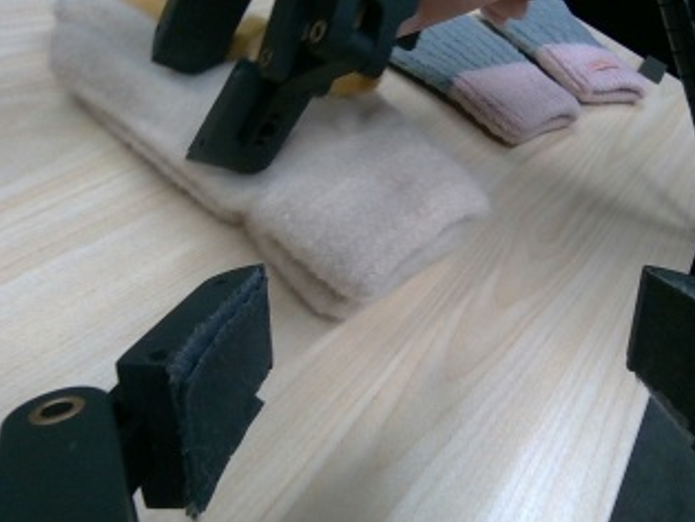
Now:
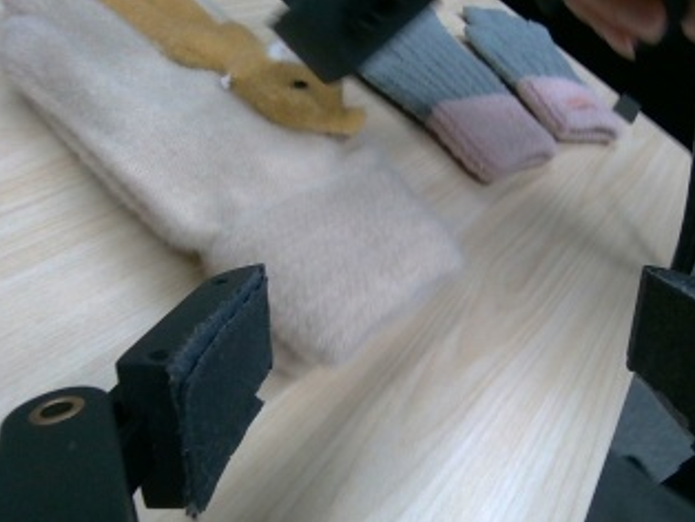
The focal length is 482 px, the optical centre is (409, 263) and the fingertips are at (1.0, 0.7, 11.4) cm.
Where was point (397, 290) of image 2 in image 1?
[424, 227]
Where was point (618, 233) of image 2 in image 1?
[648, 190]
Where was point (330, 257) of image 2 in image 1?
[358, 202]
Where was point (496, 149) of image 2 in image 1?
[519, 110]
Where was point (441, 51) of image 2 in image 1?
[458, 28]
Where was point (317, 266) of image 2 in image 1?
[346, 211]
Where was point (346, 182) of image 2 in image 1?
[369, 139]
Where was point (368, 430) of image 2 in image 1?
[413, 367]
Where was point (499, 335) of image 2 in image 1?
[535, 281]
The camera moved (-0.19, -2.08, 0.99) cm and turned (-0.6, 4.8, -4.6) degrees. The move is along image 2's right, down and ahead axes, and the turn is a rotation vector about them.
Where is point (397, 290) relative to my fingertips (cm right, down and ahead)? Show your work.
Match in image 1: (424, 227)
Lens distortion: small
With the camera's turn undone = (424, 227) rotated by (0.6, -4.8, 4.6) degrees = (387, 222)
Parallax in y = 222 − 290 = -68 px
Pixels from centre = 222 − 263 = -41 px
Depth = (focal length × move down − pixels from centre × move ahead) / parallax = (482 × (-2.08) − (-41) × 0.99) / (-68) = (-1002.56 − (-40.59)) / (-68) = -961.97 / (-68) = 14.1 cm
Right of the camera = (x − centre x) × depth / focal length = (397 − 409) × 14.1 / 482 = -0.4 cm
Down from the camera = (y − centre y) × depth / focal length = (290 − 263) × 14.1 / 482 = 0.8 cm
From the fingertips = (right, down, depth) − fingertips = (-0.4, 0.8, 14.1) − (1.0, 0.7, 11.4) = (-1.4, 0.1, 2.7) cm
Between the fingers? no
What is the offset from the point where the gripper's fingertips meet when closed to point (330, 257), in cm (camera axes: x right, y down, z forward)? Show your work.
Match in image 1: (358, 202)
Lens distortion: small
With the camera's turn undone = (358, 202) rotated by (0.6, -4.8, 4.6) degrees = (322, 191)
Parallax in y = 191 − 257 = -66 px
Pixels from centre = 191 − 263 = -72 px
Depth = (focal length × move down − pixels from centre × move ahead) / parallax = (482 × (-2.08) − (-72) × 0.99) / (-66) = (-1002.56 − (-71.28)) / (-66) = -931.28 / (-66) = 14.1 cm
Right of the camera = (x − centre x) × depth / focal length = (330 − 409) × 14.1 / 482 = -2.3 cm
Down from the camera = (y − centre y) × depth / focal length = (257 − 263) × 14.1 / 482 = -0.2 cm
From the fingertips = (right, down, depth) − fingertips = (-2.3, -0.2, 14.1) − (1.0, 0.7, 11.4) = (-3.3, -0.9, 2.7) cm
Between the fingers? no
